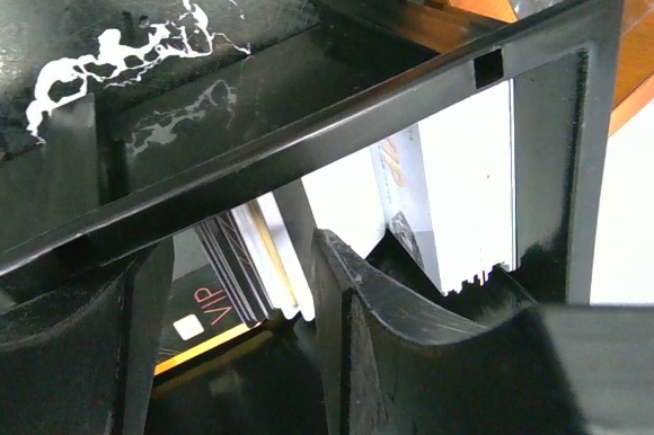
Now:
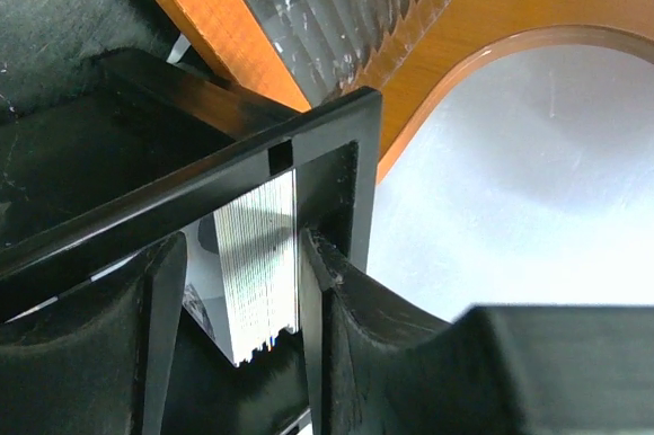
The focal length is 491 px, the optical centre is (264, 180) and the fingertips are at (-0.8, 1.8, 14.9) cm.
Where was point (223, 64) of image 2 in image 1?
out of view
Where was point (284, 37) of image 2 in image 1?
out of view
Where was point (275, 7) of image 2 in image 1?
out of view
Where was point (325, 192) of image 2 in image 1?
[542, 109]
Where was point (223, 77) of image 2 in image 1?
[437, 0]
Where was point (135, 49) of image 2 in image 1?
out of view
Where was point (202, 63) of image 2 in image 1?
out of view
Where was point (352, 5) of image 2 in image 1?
out of view
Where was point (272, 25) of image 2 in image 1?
out of view
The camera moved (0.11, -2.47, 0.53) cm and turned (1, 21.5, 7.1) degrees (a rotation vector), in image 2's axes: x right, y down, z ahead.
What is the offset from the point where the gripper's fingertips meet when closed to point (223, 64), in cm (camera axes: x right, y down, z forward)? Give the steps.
Same point in image 1: out of view, so can't triangulate
Depth by eye: about 15.4 cm
Right of the camera = (x - centre x) * depth / focal length = (223 - 264) * 15.4 / 491 = -1.3 cm
Down from the camera = (y - centre y) * depth / focal length = (64 - 180) * 15.4 / 491 = -3.6 cm
Offset = (right, down, depth) - fingertips = (-1.3, -3.6, 15.4) - (-0.8, 1.8, 14.9) = (-0.5, -5.4, 0.5) cm
Between the fingers? no
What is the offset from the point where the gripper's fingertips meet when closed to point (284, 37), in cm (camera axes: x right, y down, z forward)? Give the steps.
Same point in image 1: out of view, so can't triangulate
Depth by eye: about 19.0 cm
Right of the camera = (x - centre x) * depth / focal length = (284 - 264) * 19.0 / 491 = 0.8 cm
Down from the camera = (y - centre y) * depth / focal length = (37 - 180) * 19.0 / 491 = -5.5 cm
Offset = (right, down, depth) - fingertips = (0.8, -5.5, 19.0) - (-0.8, 1.8, 14.9) = (1.6, -7.3, 4.1) cm
Between the fingers? no
